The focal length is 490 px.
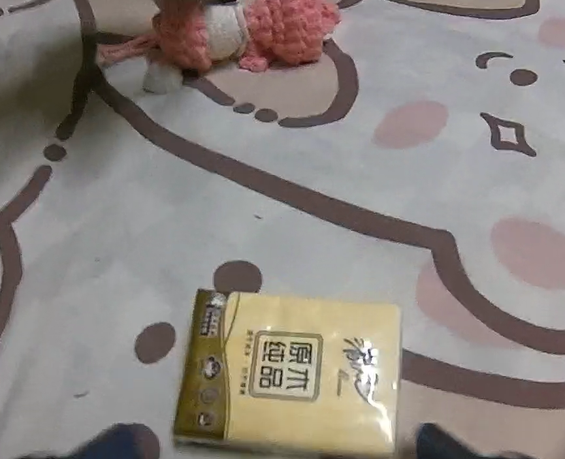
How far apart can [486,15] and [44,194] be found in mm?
316

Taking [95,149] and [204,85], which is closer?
[95,149]

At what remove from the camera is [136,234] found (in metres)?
0.22

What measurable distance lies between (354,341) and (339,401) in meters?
0.02

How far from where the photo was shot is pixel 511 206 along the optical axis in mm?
218

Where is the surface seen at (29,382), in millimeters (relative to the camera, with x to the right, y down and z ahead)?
(-109, 62, 181)

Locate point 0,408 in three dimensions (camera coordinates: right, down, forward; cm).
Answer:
(-12.2, 7.2, 17.3)

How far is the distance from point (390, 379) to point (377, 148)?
0.13m

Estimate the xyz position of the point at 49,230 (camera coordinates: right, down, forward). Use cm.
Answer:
(-11.8, -0.3, 22.9)

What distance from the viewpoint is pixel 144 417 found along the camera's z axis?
6.84 inches

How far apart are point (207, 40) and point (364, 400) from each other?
0.22 metres

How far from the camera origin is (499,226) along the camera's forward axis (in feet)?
0.69

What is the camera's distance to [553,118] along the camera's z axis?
251 millimetres

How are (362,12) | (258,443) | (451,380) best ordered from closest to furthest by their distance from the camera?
(258,443) → (451,380) → (362,12)

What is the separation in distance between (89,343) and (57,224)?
0.07 m

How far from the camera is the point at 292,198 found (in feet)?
0.74

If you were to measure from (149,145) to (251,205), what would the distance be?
73 millimetres

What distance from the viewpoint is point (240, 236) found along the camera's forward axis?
21.8 centimetres

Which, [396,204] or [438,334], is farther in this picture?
[396,204]

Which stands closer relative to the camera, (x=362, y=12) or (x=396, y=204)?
(x=396, y=204)

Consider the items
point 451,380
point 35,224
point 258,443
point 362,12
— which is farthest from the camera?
point 362,12

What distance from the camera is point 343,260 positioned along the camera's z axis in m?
0.21

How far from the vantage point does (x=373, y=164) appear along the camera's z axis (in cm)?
23.7
